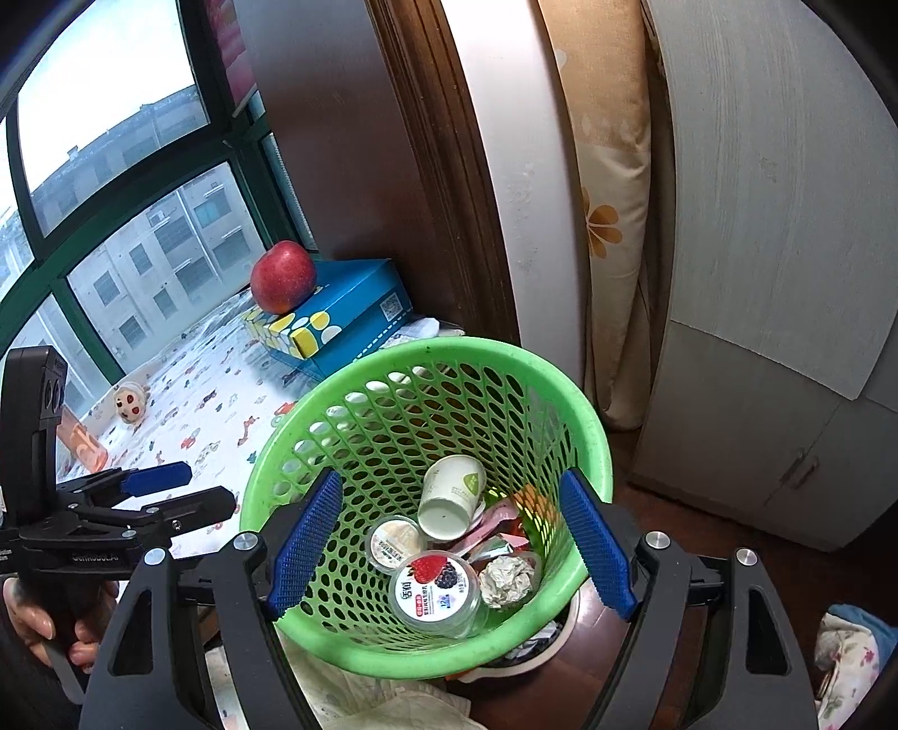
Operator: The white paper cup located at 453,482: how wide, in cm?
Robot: 6.0
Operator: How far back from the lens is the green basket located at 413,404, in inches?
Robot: 13.8
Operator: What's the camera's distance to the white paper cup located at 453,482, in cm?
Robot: 35.6
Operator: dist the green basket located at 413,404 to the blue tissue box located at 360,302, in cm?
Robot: 13.4
